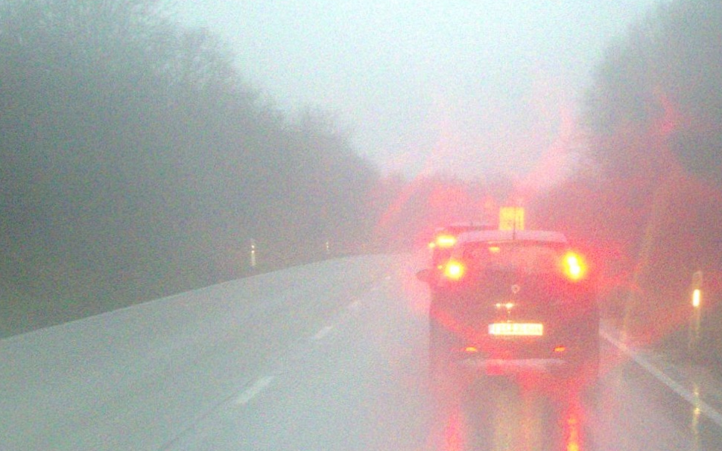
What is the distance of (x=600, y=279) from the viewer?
78.6 feet

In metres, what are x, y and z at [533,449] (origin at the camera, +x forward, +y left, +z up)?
(23.78, -1.60, -2.08)

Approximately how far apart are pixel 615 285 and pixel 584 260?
0.46 meters

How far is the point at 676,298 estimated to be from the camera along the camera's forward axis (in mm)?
30877

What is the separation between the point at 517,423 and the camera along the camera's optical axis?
78.0ft

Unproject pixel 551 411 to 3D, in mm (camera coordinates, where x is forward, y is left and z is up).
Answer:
(23797, -1775, -1729)

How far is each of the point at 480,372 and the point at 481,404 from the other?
0.97 feet

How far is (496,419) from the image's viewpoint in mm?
23805

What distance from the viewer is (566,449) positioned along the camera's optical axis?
77.9 ft

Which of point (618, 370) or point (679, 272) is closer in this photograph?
point (618, 370)

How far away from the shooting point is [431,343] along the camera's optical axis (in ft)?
78.0

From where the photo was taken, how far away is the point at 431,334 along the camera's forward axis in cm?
2382

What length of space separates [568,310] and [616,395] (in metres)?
0.90

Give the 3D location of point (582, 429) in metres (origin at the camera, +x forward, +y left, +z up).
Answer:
(23.78, -2.07, -1.89)

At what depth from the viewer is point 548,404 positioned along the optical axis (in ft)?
78.1

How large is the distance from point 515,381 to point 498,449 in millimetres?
651

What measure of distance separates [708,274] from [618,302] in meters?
7.29

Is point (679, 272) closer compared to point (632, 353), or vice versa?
point (632, 353)

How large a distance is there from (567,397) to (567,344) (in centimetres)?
49

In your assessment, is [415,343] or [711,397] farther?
[711,397]

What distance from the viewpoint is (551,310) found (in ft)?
78.1
